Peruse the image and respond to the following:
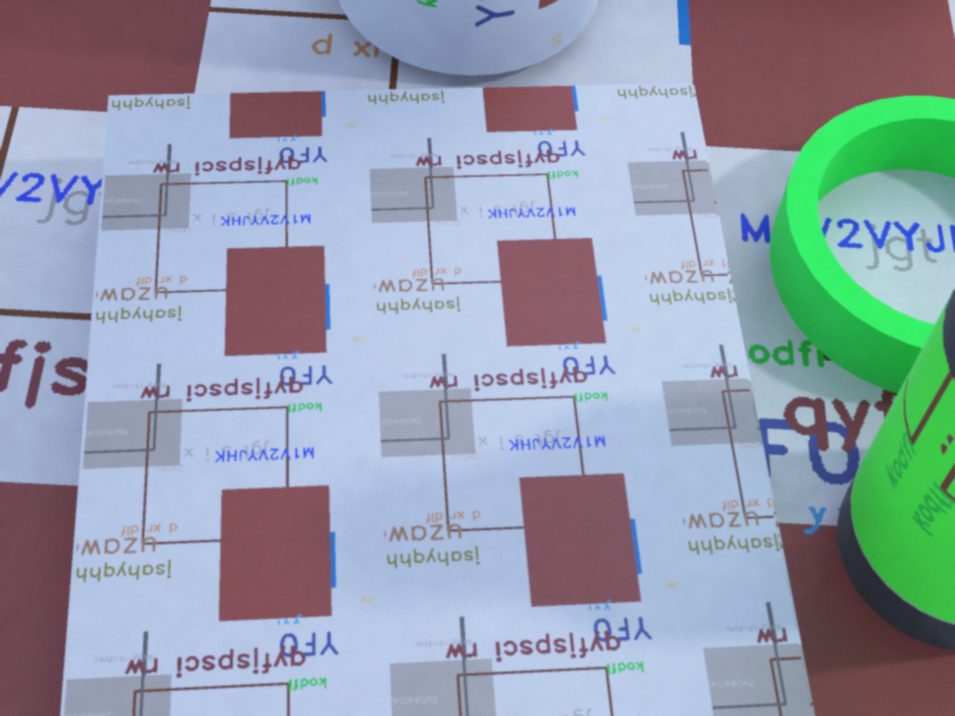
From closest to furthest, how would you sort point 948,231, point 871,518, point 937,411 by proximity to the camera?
point 937,411, point 871,518, point 948,231

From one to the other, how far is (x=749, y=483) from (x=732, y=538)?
0.016 metres

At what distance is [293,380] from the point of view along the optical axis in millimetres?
392

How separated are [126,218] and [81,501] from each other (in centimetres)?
8.6

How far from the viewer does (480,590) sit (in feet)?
1.192

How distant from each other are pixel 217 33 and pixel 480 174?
0.122 meters

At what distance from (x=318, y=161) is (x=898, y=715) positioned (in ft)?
0.699

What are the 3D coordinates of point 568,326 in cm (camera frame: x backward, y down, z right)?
(-40.4, -0.8, 2.4)

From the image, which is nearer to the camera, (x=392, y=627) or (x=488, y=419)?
(x=392, y=627)

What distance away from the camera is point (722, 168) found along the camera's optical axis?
1.570 ft

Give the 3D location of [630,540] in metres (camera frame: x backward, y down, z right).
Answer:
(-0.372, 0.044, 0.037)

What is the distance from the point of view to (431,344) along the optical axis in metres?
0.400

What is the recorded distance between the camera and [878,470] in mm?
375

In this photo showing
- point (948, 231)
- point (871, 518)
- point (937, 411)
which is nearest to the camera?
point (937, 411)

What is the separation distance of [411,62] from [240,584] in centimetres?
19.6

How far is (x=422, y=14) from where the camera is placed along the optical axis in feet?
1.534

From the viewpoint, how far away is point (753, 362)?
44.0cm

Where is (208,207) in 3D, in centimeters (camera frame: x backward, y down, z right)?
(-42.0, -4.1, -7.4)

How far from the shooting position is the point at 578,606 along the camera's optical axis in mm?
362

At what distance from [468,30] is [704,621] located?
203 millimetres

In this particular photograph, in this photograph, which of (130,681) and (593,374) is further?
(593,374)

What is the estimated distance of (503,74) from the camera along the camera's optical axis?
1.626 ft
